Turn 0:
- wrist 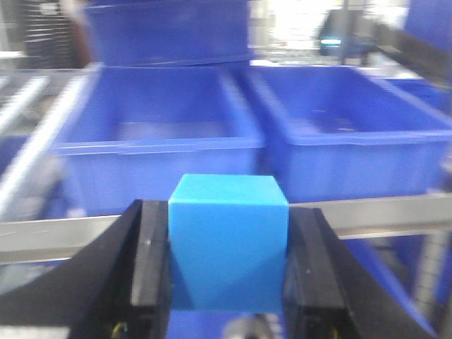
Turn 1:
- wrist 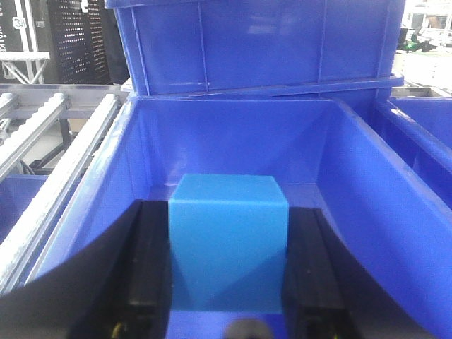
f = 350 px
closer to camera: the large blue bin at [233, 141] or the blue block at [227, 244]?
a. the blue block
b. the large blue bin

a.

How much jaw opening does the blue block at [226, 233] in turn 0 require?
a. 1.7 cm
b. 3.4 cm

b.

